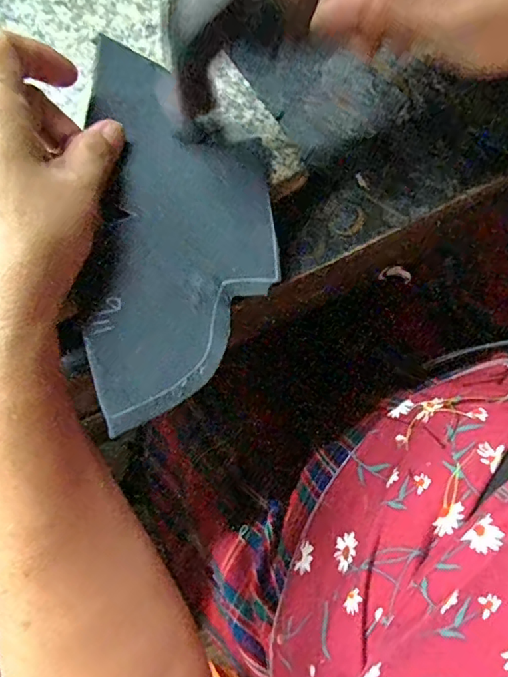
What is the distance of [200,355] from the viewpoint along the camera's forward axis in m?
0.227

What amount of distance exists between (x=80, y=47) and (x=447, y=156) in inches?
8.31

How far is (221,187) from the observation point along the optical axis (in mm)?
260

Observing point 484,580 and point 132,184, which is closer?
point 484,580

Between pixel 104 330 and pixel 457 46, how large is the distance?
0.194 meters

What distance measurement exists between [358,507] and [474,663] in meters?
0.130

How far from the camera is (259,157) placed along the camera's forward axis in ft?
0.875

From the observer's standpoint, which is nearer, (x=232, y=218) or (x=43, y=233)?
(x=43, y=233)

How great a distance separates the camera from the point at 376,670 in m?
0.212

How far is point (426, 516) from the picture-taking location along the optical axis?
0.279m

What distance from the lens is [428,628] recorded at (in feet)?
0.681

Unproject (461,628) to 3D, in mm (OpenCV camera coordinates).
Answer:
(79, 110, 195)

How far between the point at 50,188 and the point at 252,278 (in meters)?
0.095

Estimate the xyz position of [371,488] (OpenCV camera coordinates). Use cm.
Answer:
(7.0, 9.0, 30.8)

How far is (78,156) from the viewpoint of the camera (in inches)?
8.95

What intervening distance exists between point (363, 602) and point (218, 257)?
199 mm

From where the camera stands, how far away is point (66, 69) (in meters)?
0.246

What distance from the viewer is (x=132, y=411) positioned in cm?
20.5

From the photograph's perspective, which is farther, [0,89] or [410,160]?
[410,160]

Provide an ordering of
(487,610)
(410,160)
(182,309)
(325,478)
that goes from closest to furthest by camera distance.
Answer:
1. (487,610)
2. (182,309)
3. (410,160)
4. (325,478)

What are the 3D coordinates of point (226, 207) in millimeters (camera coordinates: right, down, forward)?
(-14, -65, 257)

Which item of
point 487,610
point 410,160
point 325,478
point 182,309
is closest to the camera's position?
point 487,610

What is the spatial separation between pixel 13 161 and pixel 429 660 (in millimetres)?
245
